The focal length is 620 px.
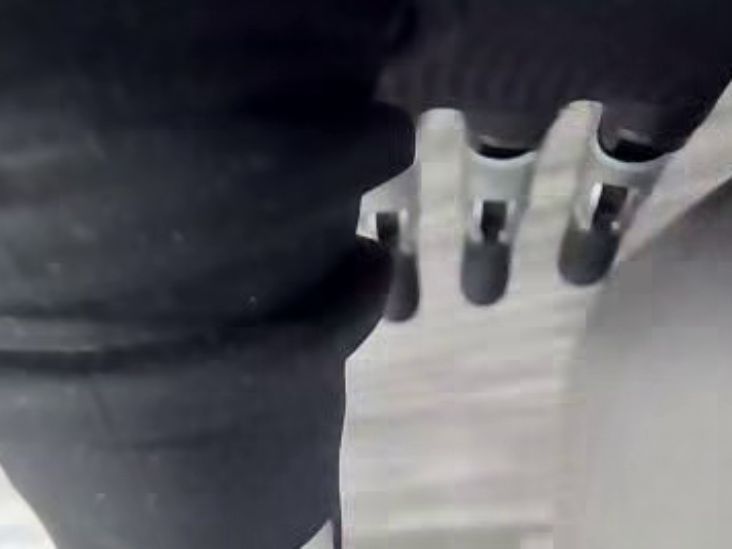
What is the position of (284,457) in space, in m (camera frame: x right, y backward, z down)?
(-0.007, -0.054, 0.016)

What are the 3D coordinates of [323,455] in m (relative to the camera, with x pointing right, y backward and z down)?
(-0.004, -0.059, 0.017)

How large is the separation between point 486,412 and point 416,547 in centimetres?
17.4

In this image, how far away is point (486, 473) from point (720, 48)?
620 mm

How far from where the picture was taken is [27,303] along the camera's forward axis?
0.05 meters

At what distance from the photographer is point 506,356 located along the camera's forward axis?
25.95 inches

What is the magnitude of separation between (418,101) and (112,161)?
0.05m

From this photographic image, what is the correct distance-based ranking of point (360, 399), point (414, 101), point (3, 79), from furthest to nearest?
point (360, 399) > point (414, 101) > point (3, 79)

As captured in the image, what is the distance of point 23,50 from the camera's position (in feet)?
0.14

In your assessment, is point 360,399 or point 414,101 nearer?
point 414,101

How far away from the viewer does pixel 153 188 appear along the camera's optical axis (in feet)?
0.15

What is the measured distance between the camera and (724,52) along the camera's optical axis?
7.6 cm

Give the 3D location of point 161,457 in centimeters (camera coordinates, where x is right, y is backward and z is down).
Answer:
(-1.6, -5.0, 1.5)

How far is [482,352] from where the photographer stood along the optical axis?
0.67 m

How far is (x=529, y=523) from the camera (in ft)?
1.99

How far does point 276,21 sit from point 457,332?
0.66 meters

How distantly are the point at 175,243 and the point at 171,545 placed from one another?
2.7cm

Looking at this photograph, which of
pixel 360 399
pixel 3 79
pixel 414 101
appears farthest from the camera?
pixel 360 399

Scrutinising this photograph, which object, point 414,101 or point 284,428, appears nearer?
point 284,428

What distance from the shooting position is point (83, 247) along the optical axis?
0.05m

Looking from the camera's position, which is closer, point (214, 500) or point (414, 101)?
point (214, 500)

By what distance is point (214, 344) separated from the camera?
49 millimetres

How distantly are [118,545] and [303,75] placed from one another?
0.04 m
